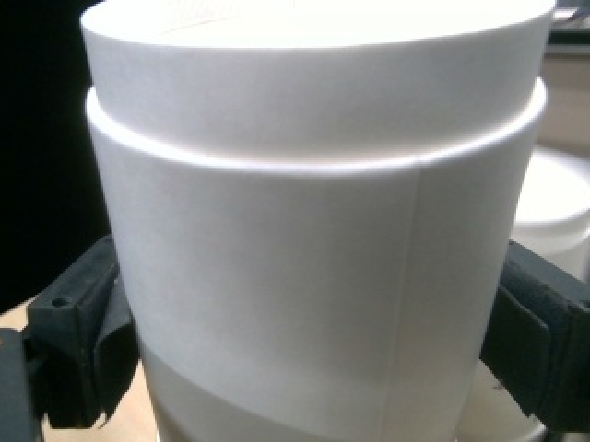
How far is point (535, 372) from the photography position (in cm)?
7.5

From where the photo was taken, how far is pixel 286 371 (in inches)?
2.17

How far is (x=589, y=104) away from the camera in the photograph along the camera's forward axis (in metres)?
1.36

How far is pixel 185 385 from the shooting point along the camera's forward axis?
0.06 meters

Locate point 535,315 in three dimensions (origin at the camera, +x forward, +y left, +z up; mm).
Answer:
(75, -43, -17)

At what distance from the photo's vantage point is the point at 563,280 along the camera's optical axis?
0.248 ft

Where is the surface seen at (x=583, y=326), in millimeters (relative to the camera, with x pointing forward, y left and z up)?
(67, -46, -17)

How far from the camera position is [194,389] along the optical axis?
61mm

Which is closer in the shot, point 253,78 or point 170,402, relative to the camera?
point 253,78

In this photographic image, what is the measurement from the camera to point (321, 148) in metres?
0.04

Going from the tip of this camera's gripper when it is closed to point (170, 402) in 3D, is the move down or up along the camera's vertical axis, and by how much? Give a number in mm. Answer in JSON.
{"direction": "down", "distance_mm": 25}

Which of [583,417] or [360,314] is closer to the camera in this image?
[360,314]

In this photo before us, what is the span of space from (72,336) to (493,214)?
0.06 m

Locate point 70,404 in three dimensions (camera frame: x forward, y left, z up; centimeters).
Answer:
(6.5, 3.8, -3.1)

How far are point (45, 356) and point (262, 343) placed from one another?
3.8 cm

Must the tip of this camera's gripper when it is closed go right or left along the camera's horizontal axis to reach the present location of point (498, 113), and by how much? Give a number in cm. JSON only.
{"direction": "right", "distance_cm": 2.3}

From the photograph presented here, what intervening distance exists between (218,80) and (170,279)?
27mm

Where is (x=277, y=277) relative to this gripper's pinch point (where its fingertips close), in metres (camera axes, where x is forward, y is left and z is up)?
(-0.065, 0.002, 0.000)

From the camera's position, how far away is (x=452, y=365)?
6.4cm

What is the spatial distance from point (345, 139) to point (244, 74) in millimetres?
12

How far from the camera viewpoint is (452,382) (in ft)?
0.22

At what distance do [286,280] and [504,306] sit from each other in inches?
2.12

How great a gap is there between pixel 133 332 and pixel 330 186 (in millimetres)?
49

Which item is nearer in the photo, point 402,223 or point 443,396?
point 402,223

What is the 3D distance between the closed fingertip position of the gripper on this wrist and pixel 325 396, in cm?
5.9
